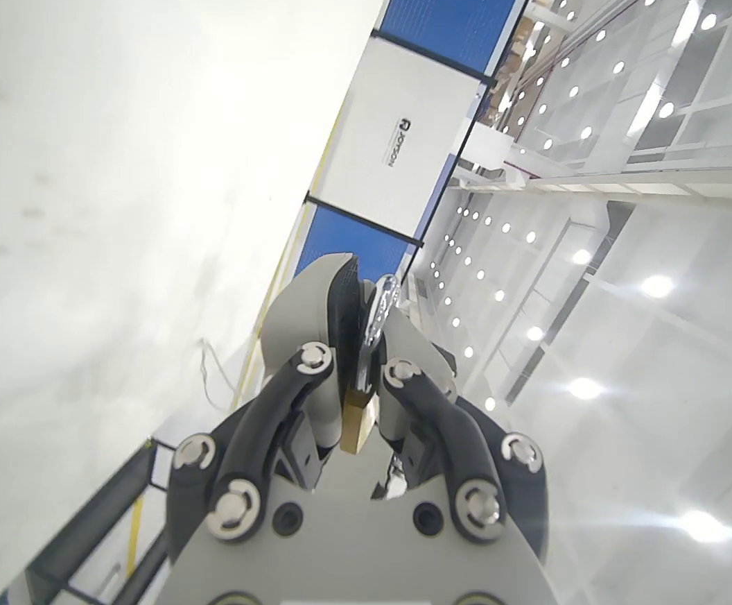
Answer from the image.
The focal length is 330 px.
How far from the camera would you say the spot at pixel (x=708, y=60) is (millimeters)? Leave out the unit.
6086
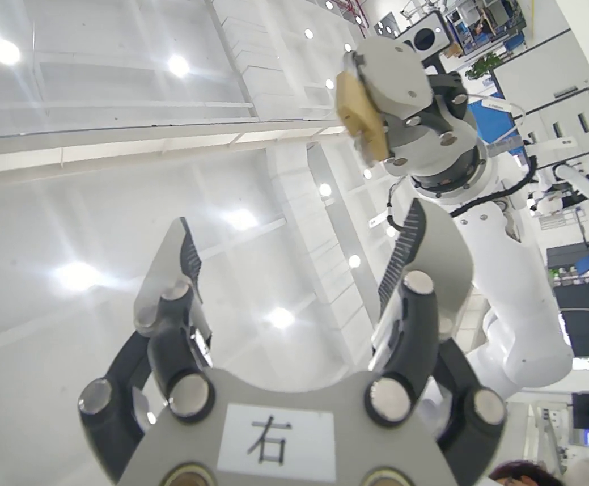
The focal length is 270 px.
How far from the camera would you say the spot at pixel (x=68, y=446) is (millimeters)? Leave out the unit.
1956
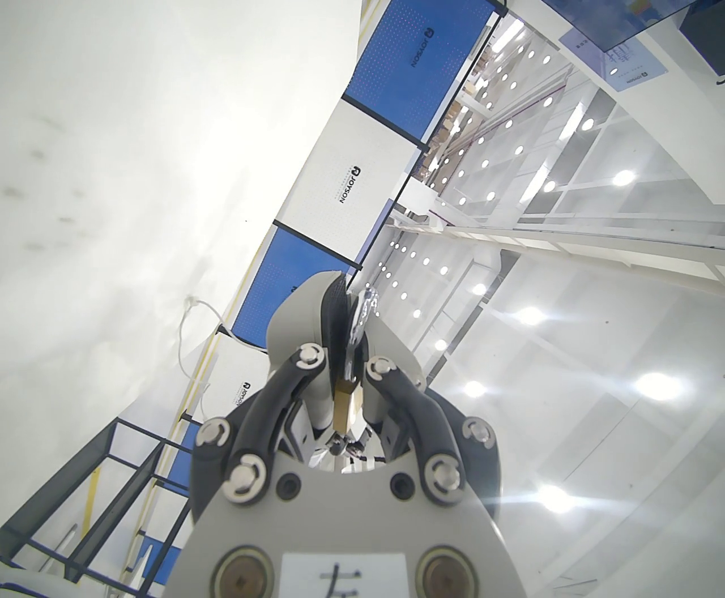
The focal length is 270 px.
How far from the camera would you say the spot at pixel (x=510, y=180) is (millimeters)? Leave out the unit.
9660
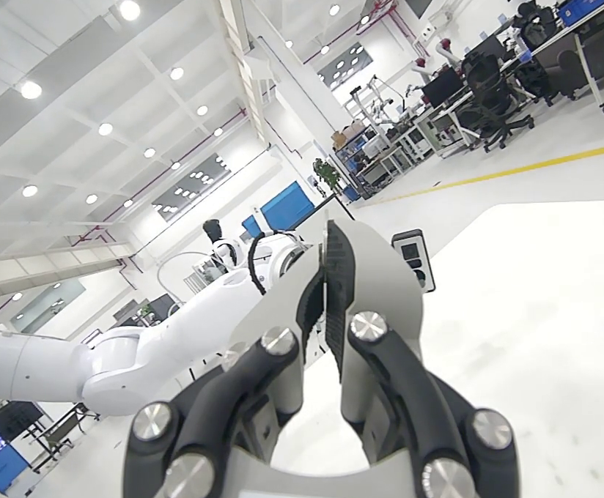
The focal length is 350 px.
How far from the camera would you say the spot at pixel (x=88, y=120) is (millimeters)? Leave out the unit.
4060
